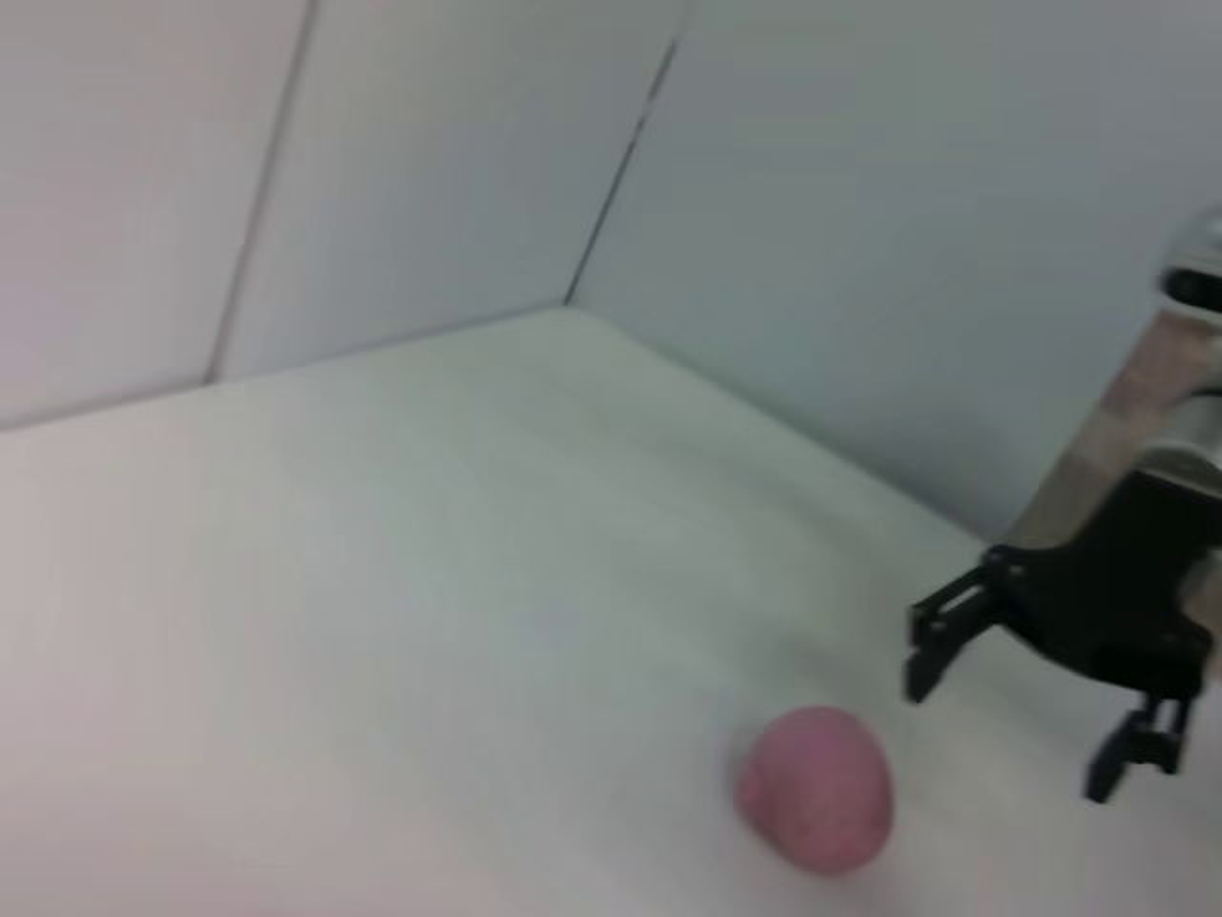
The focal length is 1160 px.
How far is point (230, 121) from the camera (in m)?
0.53
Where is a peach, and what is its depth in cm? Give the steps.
Position in the image: (820, 788)
Endpoints: (769, 843), (874, 738)
Size in pixels = sqrt((874 - 769)**2 + (843 - 738)**2) = 148 px
Real size ~ 6.1 cm
Distance = focal length * real size / size in pixels = 1160 * 6.1 / 148 = 47.8 cm
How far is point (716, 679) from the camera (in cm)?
57.4
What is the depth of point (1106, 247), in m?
0.80
